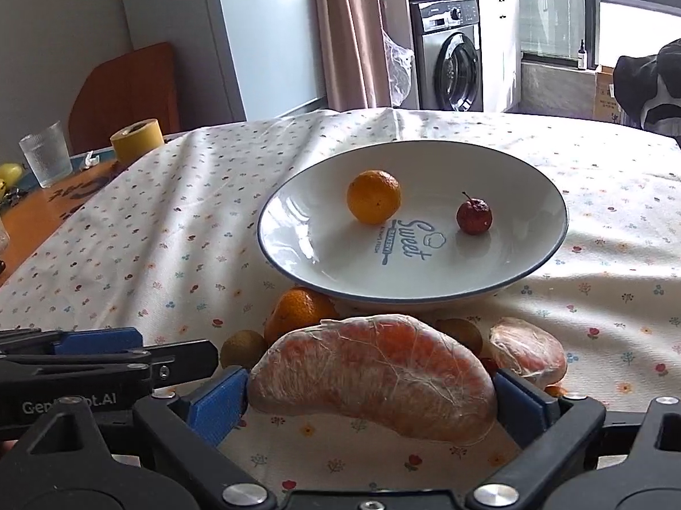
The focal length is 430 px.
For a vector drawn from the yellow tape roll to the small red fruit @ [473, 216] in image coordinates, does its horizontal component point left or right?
right
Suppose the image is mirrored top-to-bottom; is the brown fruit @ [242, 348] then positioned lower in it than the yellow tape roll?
no
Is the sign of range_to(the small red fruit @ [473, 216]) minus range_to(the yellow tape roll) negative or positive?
negative
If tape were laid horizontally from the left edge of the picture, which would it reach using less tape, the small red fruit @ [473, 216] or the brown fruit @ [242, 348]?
the brown fruit
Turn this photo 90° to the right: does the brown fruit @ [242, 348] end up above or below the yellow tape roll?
below
